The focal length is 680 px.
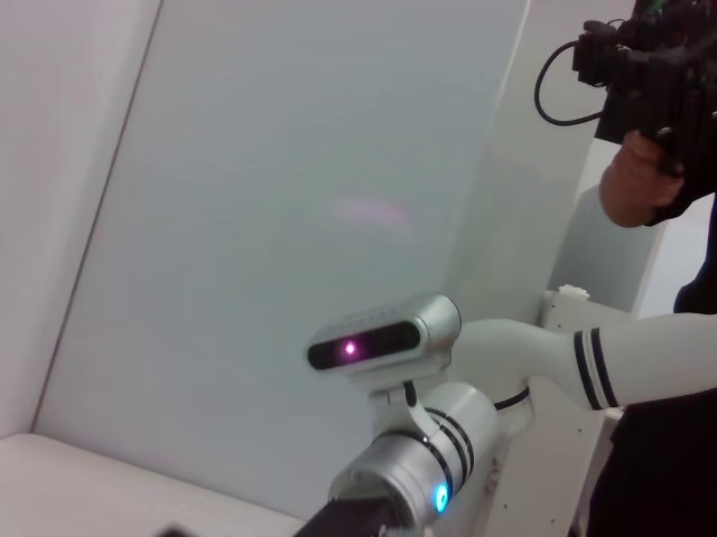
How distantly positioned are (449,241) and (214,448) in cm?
34.3

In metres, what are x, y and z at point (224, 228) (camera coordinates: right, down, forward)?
(-0.139, -0.047, 0.749)

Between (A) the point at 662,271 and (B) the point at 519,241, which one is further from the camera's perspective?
(A) the point at 662,271

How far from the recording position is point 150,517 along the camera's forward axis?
25.19 inches

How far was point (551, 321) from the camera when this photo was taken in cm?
180.5

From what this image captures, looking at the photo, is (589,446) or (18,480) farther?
(589,446)

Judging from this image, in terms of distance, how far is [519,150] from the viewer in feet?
5.66

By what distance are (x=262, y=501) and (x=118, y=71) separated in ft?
1.59

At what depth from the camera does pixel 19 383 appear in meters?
0.71

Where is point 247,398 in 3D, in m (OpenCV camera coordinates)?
(-0.114, 0.140, 0.748)

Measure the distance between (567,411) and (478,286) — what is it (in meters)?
0.40

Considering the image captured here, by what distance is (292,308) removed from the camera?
0.74 meters

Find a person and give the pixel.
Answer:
(636, 185)

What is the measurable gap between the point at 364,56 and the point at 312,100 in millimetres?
74

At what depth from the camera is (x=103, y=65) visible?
688 mm

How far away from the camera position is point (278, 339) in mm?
746

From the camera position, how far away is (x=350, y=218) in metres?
0.74
